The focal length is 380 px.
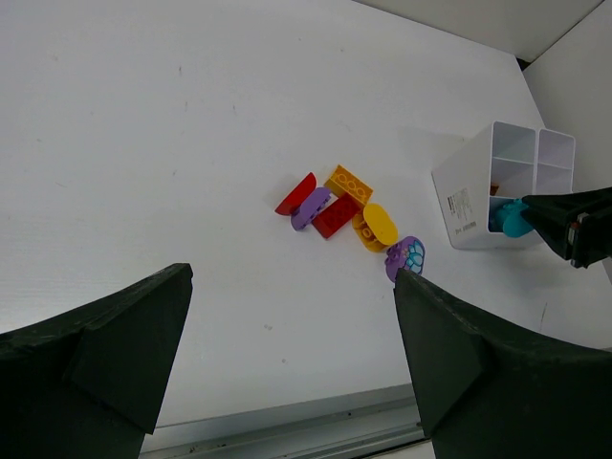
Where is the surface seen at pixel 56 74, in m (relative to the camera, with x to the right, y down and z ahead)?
(-0.289, -0.185, 0.431)

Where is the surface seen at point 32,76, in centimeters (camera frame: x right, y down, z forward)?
(-30.8, -17.6, 41.9)

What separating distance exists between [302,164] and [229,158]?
0.103m

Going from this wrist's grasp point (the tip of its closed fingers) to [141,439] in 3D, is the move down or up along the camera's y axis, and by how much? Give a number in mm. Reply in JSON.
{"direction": "down", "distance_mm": 43}

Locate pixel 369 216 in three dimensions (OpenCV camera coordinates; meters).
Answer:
(0.085, -0.022, 0.501)

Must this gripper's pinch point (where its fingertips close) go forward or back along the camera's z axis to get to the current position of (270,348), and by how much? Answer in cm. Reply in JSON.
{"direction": "forward", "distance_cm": 26.5}

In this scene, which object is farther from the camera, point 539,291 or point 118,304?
point 539,291

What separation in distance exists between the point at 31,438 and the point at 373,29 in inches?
31.60

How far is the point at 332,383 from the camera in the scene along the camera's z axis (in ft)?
1.404

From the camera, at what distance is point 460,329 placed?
0.283 ft

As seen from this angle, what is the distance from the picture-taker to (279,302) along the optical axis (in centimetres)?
43.9

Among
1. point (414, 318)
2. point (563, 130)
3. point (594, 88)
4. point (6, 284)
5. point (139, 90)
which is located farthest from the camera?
point (563, 130)

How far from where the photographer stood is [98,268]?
37.4 cm

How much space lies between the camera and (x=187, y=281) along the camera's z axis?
149 mm

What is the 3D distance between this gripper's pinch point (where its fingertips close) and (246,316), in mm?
284

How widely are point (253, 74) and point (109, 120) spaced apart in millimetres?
219

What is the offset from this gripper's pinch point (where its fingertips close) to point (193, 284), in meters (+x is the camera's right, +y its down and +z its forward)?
(-0.116, 0.039, 0.257)

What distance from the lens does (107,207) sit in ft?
1.309

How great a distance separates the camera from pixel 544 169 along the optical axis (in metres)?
0.589

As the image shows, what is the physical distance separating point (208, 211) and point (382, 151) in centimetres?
30.3

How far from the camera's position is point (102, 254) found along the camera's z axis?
14.99 inches

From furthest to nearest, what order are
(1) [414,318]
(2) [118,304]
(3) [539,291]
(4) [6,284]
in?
(3) [539,291]
(4) [6,284]
(1) [414,318]
(2) [118,304]

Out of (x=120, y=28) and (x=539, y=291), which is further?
(x=539, y=291)

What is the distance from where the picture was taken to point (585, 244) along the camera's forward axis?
439 millimetres

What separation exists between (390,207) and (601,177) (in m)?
0.557

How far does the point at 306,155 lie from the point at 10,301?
1.235 feet
